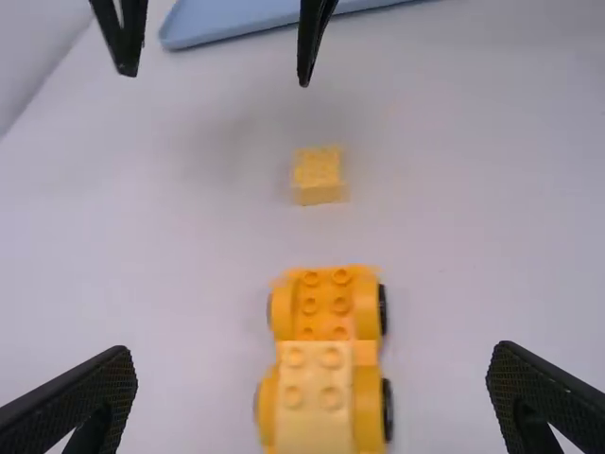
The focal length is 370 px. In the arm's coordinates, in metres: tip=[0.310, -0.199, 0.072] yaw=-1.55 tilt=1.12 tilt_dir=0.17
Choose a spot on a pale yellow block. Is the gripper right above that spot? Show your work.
Pale yellow block: at (313, 402)
Spot straight below the gripper: (363, 415)
Gap right in the picture: about -0.019 m
Gap up in the picture: about 0.004 m
Picture right, in the arm's axes = (cos(yaw), sin(yaw)) = (cos(-1.55), sin(-1.55)) = (0.021, -1.000)
Picture up, in the arm's axes = (-sin(yaw), cos(yaw)) = (1.000, 0.021)
Move = gap right * picture right + gap up * picture up = -0.019 * (0.021, -1.000) + 0.004 * (1.000, 0.021) = (0.004, 0.019) m
New position = tip + move = (0.310, -0.199) + (0.004, 0.019) = (0.314, -0.180) m
Length of the move = sqrt(0.004^2 + 0.019^2) = 0.019 m
Lined up (within 0.02 m)? 0.019 < 0.02, so yes
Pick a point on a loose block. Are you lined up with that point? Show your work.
Loose block: at (319, 176)
Spot straight below the gripper: (363, 415)
Gap right in the picture: about -0.018 m
Gap up in the picture: about 0.148 m
Picture right, in the arm's axes = (cos(yaw), sin(yaw)) = (cos(-1.55), sin(-1.55)) = (0.021, -1.000)
Picture up, in the arm's axes = (-sin(yaw), cos(yaw)) = (1.000, 0.021)
Move = gap right * picture right + gap up * picture up = -0.018 * (0.021, -1.000) + 0.148 * (1.000, 0.021) = (0.148, 0.021) m
New position = tip + move = (0.310, -0.199) + (0.148, 0.021) = (0.458, -0.178) m
Length of the move = sqrt(0.148^2 + 0.021^2) = 0.149 m
Lined up (within 0.02 m)? 0.149 >= 0.02, so no
